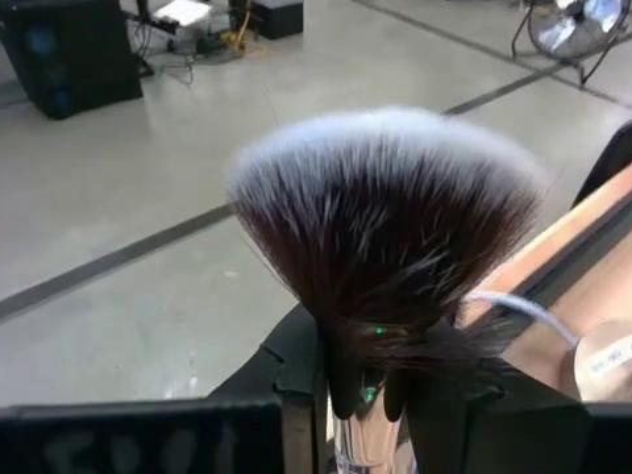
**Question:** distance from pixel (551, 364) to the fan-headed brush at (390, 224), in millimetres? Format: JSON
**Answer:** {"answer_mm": 222}

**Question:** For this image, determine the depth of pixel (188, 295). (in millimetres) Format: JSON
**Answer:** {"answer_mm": 1291}

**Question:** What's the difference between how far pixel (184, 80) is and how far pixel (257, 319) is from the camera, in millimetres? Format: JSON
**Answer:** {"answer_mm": 1057}

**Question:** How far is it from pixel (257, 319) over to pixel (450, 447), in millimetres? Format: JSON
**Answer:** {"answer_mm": 1206}

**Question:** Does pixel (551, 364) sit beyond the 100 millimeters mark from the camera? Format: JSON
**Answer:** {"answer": true}

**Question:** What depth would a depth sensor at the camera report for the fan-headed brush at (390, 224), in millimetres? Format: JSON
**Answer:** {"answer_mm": 73}

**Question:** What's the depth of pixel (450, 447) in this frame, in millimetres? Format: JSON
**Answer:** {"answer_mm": 64}

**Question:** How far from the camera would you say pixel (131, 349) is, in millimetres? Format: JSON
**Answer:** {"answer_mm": 1156}

